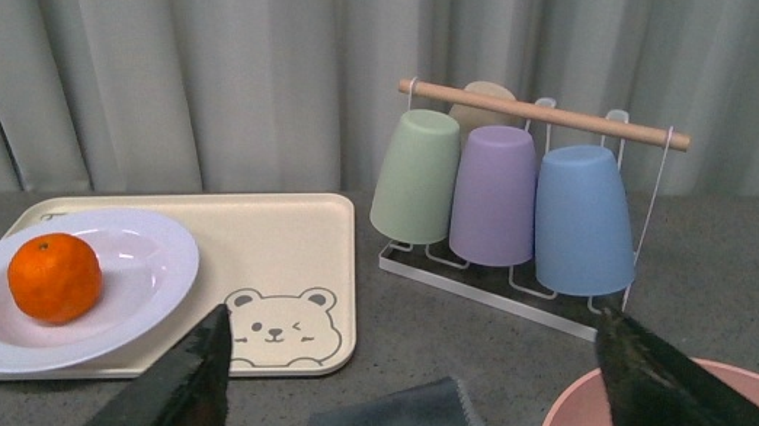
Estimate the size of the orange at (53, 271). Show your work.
Real span ≈ 7.9 cm
Edge pixels: (41, 235), (69, 320)
Apparent span = √((69 - 41)² + (320 - 235)²) = 89 px
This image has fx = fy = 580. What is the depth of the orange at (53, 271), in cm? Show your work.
Distance from the camera = focal length · real span / apparent span = 580 · 7.9 / 89 = 51.5 cm
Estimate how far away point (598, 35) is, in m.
0.645
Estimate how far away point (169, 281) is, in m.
0.546
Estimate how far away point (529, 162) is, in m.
0.475
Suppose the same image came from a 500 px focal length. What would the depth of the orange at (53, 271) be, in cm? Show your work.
Distance from the camera = focal length · real span / apparent span = 500 · 7.9 / 89 = 44.4 cm
